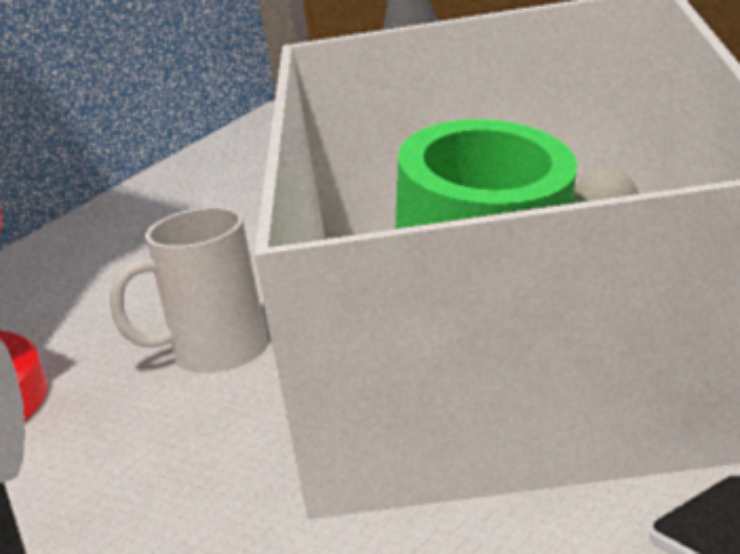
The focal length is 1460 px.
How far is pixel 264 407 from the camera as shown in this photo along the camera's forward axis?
3.189 feet

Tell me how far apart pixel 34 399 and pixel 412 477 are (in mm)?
313

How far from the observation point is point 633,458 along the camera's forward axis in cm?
82.9

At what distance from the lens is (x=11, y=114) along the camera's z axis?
51.09 inches

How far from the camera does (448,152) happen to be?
0.90 m

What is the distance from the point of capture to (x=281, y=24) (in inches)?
103.34

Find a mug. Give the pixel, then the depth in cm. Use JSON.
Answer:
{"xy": [199, 291], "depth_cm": 100.2}

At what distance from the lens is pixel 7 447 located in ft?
2.00

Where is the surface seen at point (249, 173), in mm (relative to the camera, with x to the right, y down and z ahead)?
(-114, -98, 1389)

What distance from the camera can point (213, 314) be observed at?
1.01 meters

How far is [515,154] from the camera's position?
2.957 feet

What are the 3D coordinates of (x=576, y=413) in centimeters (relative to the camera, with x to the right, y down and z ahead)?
(11.5, 7.7, 81.6)
